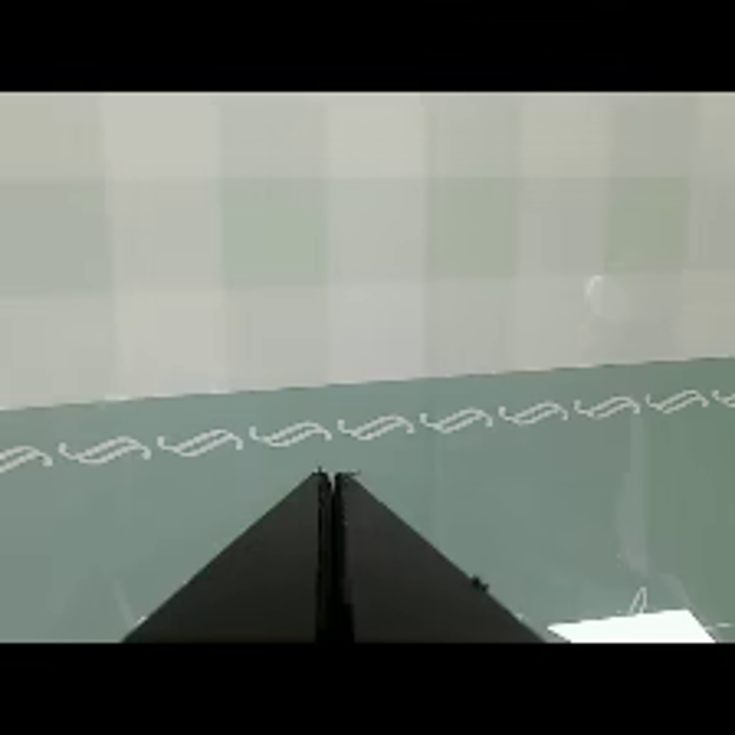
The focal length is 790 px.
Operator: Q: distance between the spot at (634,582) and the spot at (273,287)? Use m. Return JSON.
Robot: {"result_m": 0.215}
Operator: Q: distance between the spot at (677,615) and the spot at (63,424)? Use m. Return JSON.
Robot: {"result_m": 0.288}
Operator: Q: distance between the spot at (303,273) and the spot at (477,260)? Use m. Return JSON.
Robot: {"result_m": 0.070}
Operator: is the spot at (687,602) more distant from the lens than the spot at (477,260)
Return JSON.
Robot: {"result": true}
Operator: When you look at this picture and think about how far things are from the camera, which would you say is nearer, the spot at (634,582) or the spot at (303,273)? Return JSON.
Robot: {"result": "spot at (303,273)"}
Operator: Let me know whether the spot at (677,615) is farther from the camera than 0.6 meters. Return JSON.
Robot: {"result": false}
